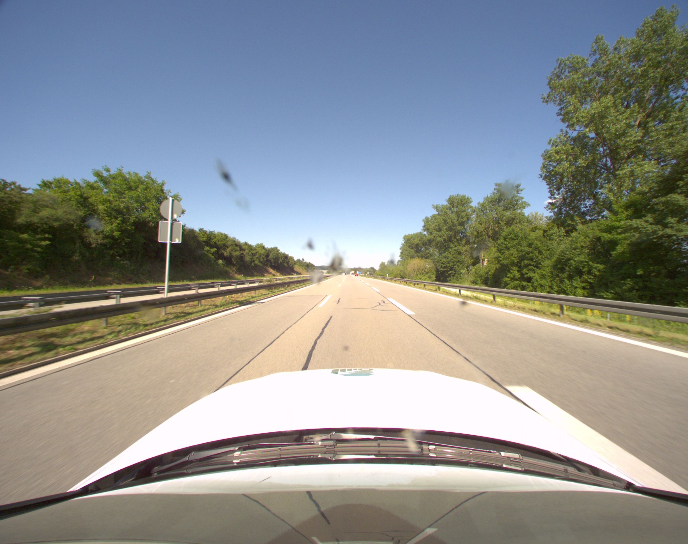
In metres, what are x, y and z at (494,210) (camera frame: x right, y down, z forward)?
(44.46, -18.10, 78.50)

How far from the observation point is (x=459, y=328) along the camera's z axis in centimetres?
690

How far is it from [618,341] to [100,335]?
11578mm

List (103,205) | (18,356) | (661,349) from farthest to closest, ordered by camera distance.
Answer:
(103,205) > (661,349) > (18,356)

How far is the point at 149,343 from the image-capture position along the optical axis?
19.4ft

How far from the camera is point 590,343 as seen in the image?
5.38m

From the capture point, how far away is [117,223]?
26993mm

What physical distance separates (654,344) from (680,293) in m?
20.5

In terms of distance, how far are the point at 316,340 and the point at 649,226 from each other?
2380cm

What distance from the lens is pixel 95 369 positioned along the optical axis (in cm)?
428

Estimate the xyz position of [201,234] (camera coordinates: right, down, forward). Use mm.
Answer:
(-29411, -7136, 51194)

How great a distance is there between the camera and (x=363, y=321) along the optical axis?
802cm

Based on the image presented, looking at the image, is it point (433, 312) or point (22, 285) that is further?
point (22, 285)

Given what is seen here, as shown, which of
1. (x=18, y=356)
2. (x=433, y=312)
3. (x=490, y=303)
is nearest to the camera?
(x=18, y=356)

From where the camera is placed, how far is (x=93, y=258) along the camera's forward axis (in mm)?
26753

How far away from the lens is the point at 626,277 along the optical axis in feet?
74.9

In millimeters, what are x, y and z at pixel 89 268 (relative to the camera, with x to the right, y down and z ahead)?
(-26078, -238, 25880)

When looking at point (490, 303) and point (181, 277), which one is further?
point (181, 277)

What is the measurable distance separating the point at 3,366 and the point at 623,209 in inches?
1336

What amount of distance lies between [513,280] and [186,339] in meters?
42.0

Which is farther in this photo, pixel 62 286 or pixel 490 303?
pixel 62 286

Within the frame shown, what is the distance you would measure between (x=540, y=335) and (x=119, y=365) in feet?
28.4

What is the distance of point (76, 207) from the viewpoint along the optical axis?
84.2 feet
